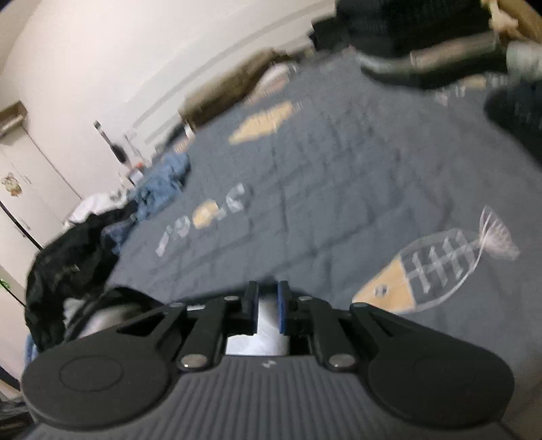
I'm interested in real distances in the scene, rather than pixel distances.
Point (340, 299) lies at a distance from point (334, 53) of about 125.8 cm.
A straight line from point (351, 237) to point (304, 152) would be 21.4 cm long.
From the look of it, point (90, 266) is 51.8 cm from the camera.
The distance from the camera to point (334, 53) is 100.4 cm.
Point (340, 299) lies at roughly 18.8 cm from the camera.
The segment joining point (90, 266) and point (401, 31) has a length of 82.4 cm.
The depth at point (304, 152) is 39.4 cm.
